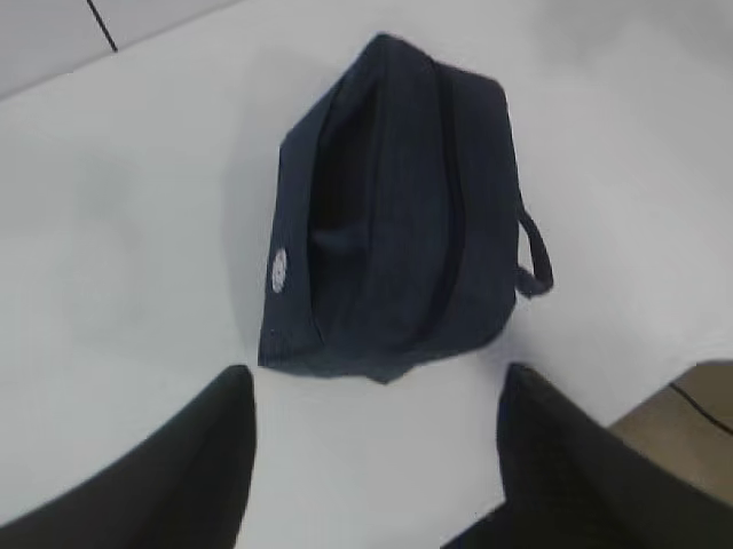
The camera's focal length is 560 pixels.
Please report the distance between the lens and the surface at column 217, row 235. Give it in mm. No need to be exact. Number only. 527
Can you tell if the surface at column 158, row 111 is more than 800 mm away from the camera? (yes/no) no
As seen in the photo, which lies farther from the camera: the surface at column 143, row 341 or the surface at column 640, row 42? surface at column 640, row 42
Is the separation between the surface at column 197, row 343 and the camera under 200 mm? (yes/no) no
